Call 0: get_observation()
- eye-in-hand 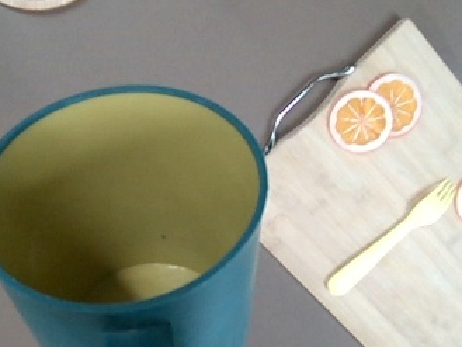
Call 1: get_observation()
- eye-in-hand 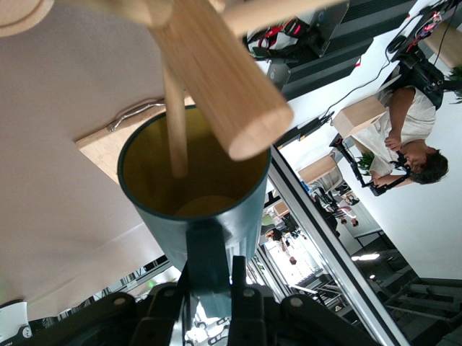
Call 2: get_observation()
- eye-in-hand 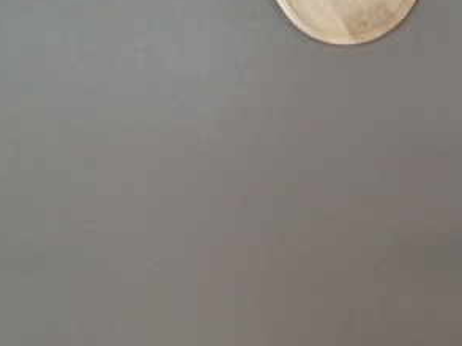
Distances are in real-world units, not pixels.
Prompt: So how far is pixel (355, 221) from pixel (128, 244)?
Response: 23.1 cm.

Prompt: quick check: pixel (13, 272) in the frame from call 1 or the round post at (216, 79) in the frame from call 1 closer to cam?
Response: The round post at (216, 79) in the frame from call 1.

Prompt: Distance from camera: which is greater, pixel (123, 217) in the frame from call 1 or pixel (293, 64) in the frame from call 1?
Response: Pixel (123, 217) in the frame from call 1.

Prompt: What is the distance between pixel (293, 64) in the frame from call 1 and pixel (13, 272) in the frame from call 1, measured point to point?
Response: 91.9 cm.

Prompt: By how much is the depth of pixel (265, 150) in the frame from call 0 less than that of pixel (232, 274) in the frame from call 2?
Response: 10.6 cm.

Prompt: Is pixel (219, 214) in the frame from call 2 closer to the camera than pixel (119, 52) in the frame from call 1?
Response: No.

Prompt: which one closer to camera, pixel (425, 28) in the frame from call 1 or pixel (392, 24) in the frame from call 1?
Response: Pixel (392, 24) in the frame from call 1.

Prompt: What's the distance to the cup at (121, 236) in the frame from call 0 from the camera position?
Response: 21.0 cm.

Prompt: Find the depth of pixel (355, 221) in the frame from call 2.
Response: 59.2 cm.

